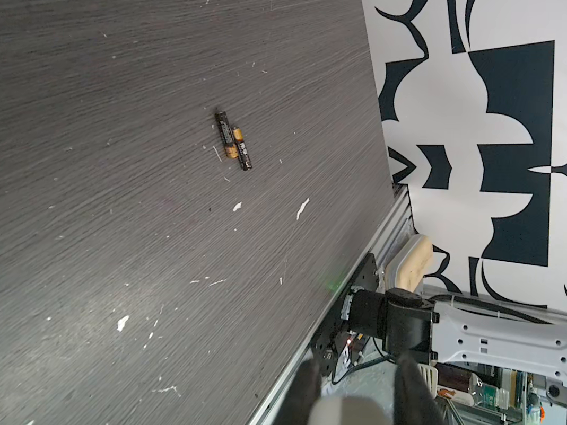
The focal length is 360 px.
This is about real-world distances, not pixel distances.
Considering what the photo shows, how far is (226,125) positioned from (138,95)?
8.4 centimetres

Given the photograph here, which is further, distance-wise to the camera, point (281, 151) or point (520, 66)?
point (520, 66)

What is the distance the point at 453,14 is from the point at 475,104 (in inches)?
6.08

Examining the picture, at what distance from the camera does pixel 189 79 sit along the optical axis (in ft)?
1.103

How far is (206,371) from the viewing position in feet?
1.254

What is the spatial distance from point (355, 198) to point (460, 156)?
9.95 inches

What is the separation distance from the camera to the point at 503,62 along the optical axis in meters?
0.527

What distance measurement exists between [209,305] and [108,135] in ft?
0.565

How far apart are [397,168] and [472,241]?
0.743 ft

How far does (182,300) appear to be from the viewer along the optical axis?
35.3 cm

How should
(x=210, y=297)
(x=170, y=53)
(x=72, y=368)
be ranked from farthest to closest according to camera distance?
1. (x=210, y=297)
2. (x=170, y=53)
3. (x=72, y=368)

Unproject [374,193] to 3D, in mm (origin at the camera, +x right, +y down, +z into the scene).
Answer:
(174, -35, 650)

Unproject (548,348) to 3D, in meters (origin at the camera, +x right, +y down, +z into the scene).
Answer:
(0.319, 0.155, 0.390)

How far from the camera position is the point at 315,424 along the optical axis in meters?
0.074

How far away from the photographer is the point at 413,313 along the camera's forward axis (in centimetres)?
48.0

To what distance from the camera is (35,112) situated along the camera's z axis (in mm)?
258

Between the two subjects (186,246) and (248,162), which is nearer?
(186,246)

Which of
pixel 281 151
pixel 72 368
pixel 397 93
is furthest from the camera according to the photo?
pixel 397 93

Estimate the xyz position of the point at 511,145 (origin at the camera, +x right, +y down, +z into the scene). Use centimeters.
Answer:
(42.0, -11.5, 58.4)

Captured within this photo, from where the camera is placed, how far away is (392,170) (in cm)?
76.8

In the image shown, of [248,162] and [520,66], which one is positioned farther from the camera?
[520,66]

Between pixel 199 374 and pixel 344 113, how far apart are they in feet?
1.241

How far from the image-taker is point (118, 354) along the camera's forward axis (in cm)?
31.6
